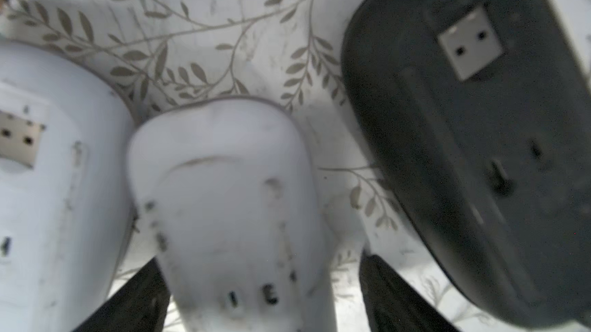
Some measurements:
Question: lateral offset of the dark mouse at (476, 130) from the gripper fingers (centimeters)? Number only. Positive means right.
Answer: 5.4

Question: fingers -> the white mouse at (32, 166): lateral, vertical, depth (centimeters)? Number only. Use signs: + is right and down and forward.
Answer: (-6.7, -5.2, -0.9)

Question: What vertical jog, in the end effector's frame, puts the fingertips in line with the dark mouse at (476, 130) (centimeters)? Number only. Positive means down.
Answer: -6.2

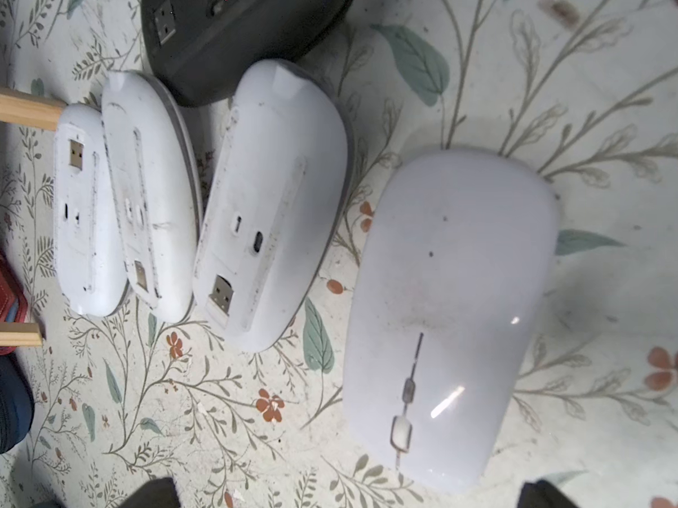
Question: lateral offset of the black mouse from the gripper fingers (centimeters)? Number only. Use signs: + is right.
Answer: -4.0

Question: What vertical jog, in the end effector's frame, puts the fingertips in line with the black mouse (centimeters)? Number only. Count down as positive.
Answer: -10.6

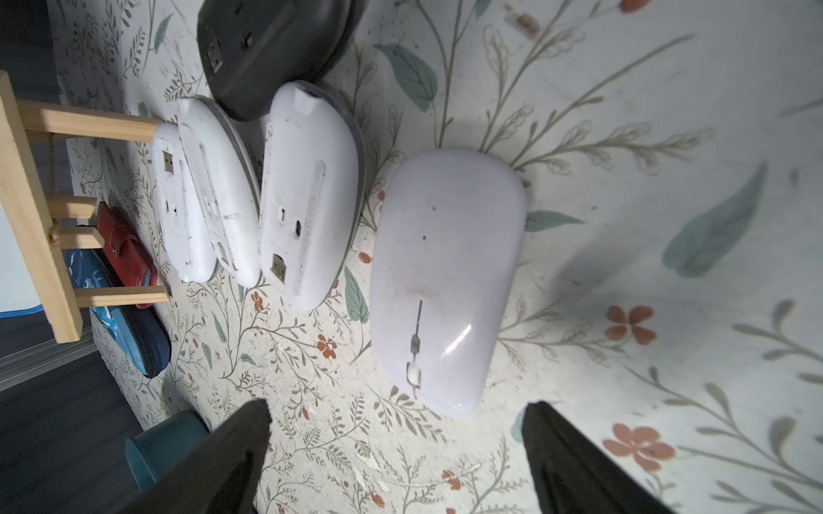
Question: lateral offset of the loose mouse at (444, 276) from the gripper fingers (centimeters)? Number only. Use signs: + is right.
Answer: 1.6

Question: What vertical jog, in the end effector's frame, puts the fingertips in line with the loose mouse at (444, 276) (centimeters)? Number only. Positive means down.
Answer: -3.3

